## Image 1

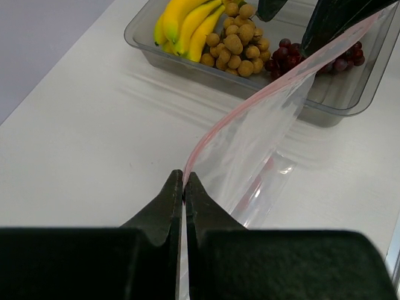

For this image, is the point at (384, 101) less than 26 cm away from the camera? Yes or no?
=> No.
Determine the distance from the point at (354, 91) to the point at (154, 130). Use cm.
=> 33.9 cm.
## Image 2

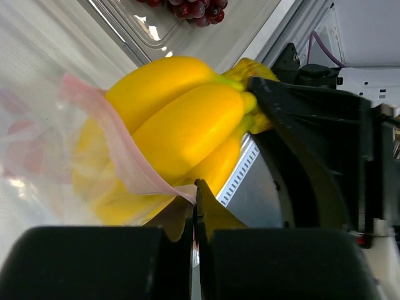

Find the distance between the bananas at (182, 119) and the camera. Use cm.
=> 14.0 cm.
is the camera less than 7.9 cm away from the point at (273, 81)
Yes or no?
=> No.
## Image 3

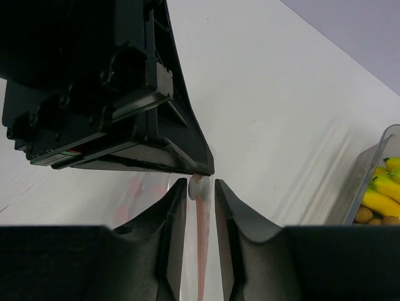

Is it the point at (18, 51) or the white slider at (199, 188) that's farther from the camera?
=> The white slider at (199, 188).
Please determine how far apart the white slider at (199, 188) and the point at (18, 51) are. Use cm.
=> 10.5 cm.
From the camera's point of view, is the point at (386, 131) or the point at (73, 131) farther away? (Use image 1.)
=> The point at (73, 131).
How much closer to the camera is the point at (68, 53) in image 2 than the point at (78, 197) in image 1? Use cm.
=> 20.3 cm.
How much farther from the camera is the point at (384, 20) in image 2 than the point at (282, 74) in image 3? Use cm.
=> 11.1 cm.
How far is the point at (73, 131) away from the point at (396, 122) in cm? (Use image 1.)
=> 56.2 cm.
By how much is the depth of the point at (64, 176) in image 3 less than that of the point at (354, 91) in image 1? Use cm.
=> 12.4 cm.
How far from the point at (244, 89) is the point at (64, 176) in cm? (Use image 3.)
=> 33.5 cm.
